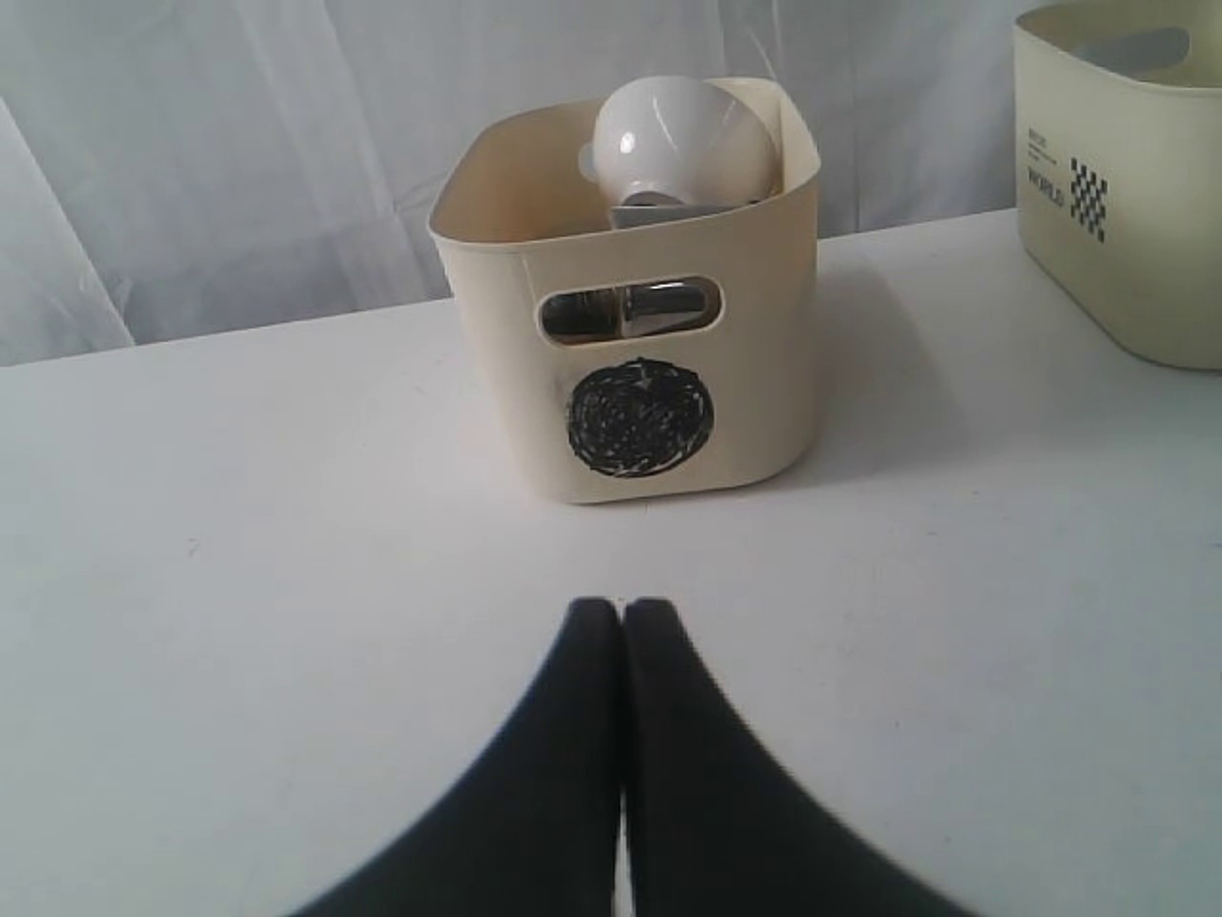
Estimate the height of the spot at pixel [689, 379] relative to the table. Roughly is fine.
roughly 70 mm
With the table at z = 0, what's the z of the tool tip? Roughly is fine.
roughly 176 mm
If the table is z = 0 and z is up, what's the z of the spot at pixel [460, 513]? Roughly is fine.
roughly 0 mm
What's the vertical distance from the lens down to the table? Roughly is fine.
roughly 262 mm
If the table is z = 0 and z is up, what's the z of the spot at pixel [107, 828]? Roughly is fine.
roughly 0 mm
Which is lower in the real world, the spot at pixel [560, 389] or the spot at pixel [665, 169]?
the spot at pixel [560, 389]
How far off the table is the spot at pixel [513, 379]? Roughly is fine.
roughly 78 mm
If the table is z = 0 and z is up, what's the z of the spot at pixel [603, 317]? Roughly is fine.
roughly 97 mm
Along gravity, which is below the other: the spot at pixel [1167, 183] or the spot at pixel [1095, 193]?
the spot at pixel [1095, 193]
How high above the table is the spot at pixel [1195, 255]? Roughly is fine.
roughly 70 mm
